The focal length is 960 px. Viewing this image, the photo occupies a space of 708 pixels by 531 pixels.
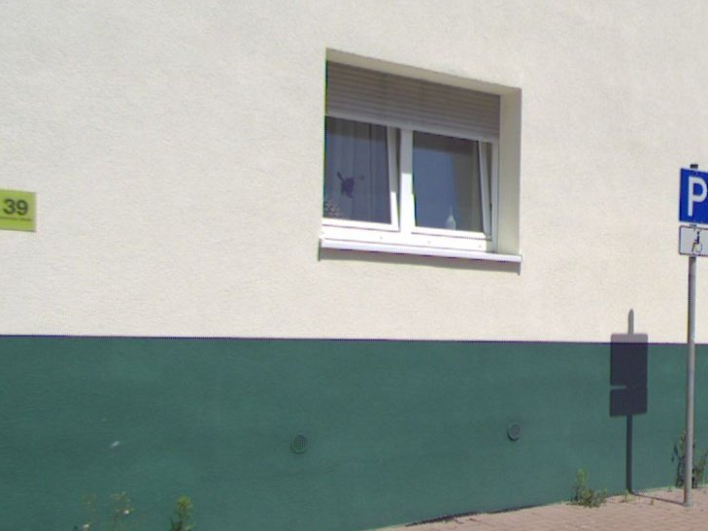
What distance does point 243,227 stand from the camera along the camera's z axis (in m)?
6.31

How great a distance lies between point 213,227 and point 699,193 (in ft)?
12.2

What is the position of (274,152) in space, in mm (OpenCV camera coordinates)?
(-481, -687, 6429)

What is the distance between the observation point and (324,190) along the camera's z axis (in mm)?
6538

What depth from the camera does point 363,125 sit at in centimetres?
758

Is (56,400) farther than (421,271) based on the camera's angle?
No

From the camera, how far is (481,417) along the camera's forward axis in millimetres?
6966

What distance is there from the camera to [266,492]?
620cm

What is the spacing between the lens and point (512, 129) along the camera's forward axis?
742 centimetres

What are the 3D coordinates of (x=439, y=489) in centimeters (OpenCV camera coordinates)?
(60, 153, 679)

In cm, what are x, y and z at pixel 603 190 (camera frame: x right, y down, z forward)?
(201, -60, 764)

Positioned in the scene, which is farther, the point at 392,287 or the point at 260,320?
the point at 392,287

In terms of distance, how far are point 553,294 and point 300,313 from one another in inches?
82.2

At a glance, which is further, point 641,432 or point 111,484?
point 641,432

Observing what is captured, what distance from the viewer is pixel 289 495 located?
247 inches

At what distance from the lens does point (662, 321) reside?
7878 millimetres

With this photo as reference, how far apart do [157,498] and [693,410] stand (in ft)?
15.0

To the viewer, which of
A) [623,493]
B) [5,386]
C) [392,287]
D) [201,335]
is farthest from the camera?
[623,493]

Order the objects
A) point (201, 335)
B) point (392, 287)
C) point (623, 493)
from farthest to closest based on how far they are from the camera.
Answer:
point (623, 493), point (392, 287), point (201, 335)

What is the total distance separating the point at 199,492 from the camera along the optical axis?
603 cm

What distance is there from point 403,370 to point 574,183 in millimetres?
2074

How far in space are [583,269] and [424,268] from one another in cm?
144

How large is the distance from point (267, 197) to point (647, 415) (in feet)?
11.9
